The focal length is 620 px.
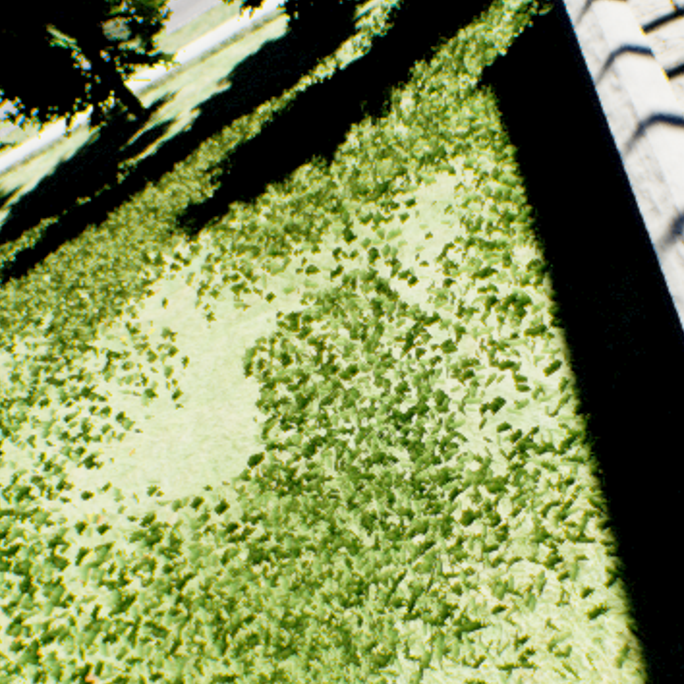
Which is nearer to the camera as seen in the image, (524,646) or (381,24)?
(524,646)

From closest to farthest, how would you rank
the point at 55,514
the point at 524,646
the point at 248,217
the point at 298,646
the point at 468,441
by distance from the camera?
1. the point at 524,646
2. the point at 298,646
3. the point at 468,441
4. the point at 55,514
5. the point at 248,217

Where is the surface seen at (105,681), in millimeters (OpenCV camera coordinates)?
(-1566, 2277, 4018)

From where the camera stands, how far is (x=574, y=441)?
3.34 meters

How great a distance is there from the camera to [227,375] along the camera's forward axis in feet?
19.1

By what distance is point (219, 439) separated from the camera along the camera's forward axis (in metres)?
5.20

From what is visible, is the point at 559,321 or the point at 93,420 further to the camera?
the point at 93,420

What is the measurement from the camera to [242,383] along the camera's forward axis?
559cm

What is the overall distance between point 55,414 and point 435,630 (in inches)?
213

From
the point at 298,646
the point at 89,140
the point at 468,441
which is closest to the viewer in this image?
the point at 298,646

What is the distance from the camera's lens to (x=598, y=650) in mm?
2583

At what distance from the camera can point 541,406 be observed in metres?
3.69

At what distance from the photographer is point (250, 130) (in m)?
11.2

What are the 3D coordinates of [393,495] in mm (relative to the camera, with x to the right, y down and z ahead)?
(329, 972, 3738)

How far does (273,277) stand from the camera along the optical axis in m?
6.75

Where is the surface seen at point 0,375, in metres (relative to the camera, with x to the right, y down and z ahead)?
(-4.37, 0.53, 8.58)

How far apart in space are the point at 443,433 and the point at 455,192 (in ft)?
9.04

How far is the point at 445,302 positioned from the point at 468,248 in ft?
2.16

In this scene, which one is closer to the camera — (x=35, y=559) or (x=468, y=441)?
(x=468, y=441)

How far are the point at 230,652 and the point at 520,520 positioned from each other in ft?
6.29

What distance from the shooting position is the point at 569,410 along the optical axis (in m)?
3.57

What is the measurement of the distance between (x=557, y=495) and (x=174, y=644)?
2.58 metres

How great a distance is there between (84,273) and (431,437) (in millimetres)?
7361
